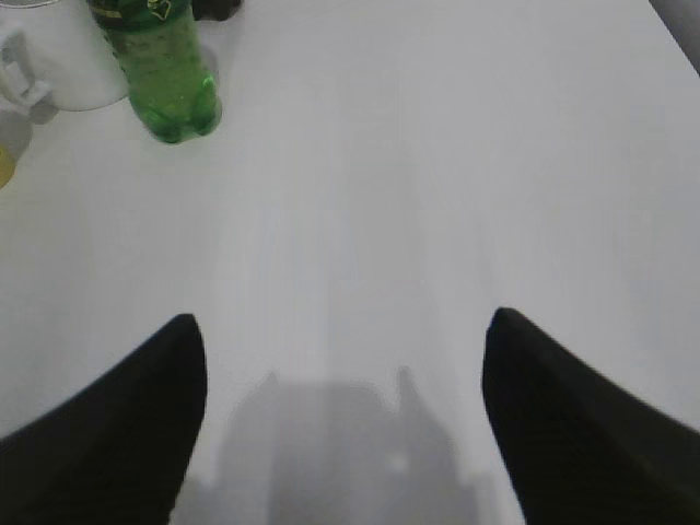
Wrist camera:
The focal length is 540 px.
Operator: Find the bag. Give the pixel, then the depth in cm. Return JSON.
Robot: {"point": null, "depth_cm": null}
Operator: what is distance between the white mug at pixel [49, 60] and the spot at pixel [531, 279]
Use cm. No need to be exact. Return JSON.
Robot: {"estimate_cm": 34}
